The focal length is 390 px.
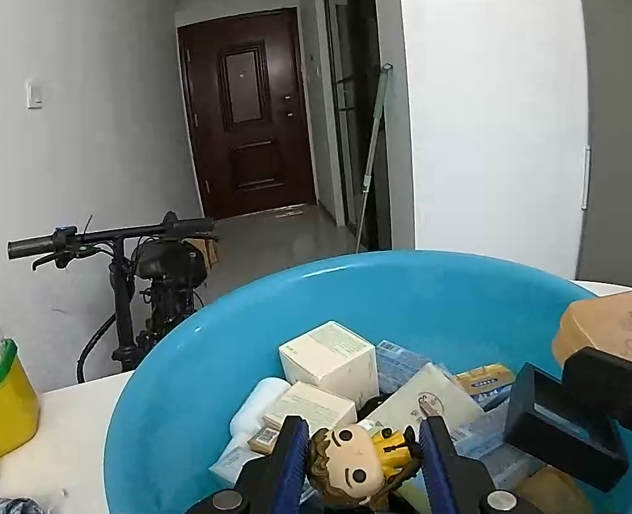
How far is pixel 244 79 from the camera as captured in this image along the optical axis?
3.617 meters

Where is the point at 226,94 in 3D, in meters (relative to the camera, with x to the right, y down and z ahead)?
(-0.933, -1.676, 3.645)

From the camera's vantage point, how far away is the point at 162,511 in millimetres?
145

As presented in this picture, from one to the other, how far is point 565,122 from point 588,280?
80.2cm

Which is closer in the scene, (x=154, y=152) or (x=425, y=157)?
(x=425, y=157)

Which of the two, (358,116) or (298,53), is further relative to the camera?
(298,53)

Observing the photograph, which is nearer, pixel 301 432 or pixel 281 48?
pixel 301 432

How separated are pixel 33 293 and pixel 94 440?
813 mm

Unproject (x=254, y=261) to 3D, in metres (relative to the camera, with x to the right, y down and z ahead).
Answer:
(-0.482, 0.027, 3.010)

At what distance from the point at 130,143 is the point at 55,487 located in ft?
6.723

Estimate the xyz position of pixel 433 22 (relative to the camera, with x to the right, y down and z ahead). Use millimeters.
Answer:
(402, -920, 1240)

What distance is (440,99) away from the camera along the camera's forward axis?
1353mm

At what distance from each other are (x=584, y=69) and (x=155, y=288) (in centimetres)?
200.2

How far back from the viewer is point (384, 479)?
0.098 metres

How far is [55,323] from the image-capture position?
3.141 ft

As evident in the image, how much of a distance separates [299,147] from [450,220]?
2710mm

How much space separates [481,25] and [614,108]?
2.248ft

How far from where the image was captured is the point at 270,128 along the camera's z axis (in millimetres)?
3828

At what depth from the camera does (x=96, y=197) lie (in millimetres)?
1424

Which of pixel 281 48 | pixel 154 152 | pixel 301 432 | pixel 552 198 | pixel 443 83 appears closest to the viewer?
pixel 301 432

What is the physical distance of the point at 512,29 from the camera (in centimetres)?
125.5

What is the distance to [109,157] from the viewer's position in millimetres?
1605

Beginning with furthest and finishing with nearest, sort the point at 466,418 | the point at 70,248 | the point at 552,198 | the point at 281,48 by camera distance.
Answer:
1. the point at 281,48
2. the point at 552,198
3. the point at 70,248
4. the point at 466,418
